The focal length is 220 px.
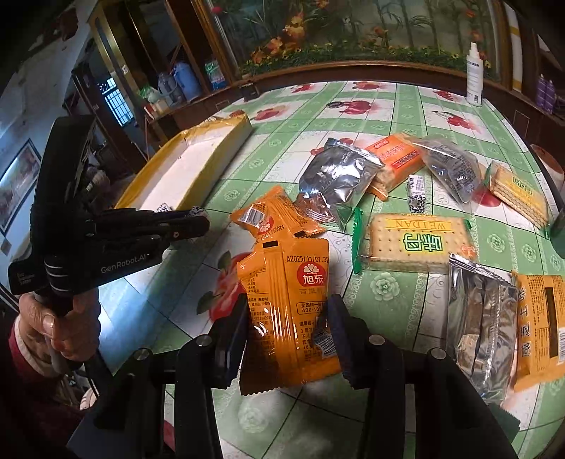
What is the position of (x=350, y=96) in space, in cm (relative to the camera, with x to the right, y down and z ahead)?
(14.2, -33.7, 40.0)

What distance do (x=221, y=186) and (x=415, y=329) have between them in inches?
10.84

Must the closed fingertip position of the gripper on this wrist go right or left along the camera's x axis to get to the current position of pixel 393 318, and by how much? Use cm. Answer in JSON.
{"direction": "right", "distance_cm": 7.1}

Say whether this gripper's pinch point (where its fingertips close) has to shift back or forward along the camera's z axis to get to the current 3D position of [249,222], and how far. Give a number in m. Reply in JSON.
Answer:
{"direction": "forward", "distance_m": 0.072}

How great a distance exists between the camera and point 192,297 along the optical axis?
0.609ft

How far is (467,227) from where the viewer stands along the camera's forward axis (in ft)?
0.43

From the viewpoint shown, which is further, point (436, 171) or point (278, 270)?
point (436, 171)

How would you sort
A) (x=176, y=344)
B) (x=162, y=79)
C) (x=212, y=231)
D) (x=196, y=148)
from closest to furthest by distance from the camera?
1. (x=176, y=344)
2. (x=212, y=231)
3. (x=196, y=148)
4. (x=162, y=79)

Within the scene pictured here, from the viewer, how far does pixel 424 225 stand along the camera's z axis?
0.14 meters

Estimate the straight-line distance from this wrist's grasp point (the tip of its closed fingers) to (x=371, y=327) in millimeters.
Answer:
59

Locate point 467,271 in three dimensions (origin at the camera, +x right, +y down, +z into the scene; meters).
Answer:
(0.120, 0.019, 0.108)

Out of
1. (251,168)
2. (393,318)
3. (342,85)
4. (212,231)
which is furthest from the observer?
(342,85)

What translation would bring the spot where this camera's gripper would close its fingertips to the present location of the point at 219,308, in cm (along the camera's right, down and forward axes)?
(-6.0, 1.9, 4.3)

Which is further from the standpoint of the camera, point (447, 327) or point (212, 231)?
point (212, 231)

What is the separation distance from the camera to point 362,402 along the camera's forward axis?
10.3 cm

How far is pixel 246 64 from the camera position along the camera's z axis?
3.618ft

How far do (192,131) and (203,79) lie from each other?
4.423 feet

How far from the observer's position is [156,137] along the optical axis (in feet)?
5.99

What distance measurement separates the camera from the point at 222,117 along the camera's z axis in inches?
21.12

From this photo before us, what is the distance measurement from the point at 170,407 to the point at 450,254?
25.0 centimetres

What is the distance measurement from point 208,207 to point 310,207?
14.0 centimetres

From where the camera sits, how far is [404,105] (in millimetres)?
324

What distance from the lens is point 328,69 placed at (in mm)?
923

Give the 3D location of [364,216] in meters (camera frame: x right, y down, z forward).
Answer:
(0.063, -0.022, 0.171)

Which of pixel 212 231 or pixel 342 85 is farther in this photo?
pixel 342 85

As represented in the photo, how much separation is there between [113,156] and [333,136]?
165.97 inches

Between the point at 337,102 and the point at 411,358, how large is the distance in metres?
0.47
